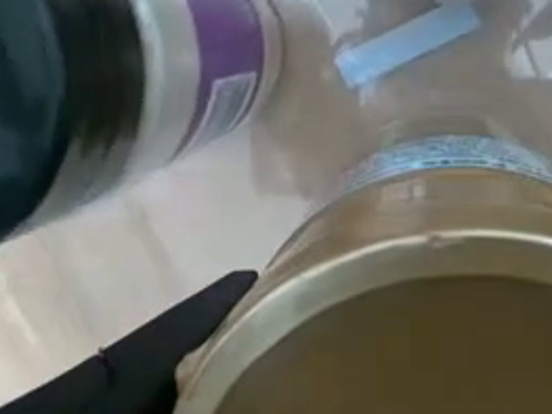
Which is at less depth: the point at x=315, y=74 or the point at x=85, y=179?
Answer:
the point at x=85, y=179
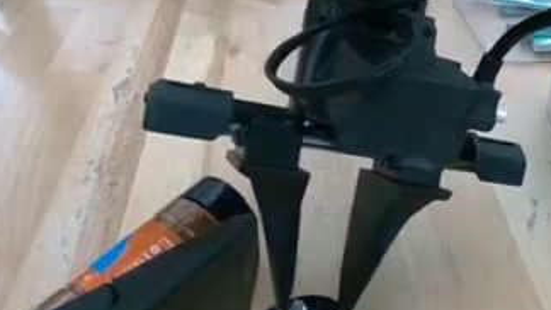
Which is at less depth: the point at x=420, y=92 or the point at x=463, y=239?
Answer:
the point at x=420, y=92
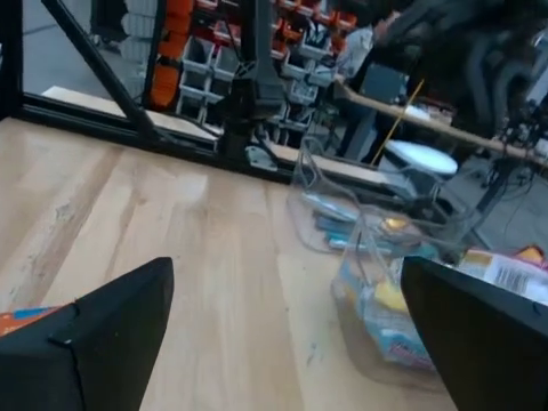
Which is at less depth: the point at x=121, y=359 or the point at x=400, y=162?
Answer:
the point at x=121, y=359
